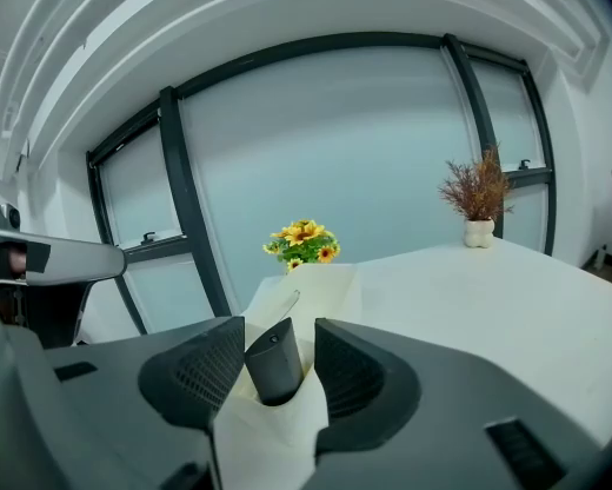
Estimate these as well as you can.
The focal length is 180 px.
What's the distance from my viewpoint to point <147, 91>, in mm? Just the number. 527
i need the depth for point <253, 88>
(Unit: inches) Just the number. 27.1
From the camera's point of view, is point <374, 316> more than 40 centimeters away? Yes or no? no
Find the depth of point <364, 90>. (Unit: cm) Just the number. 69.2
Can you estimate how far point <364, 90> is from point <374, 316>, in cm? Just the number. 97.4
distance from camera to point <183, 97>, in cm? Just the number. 66.6
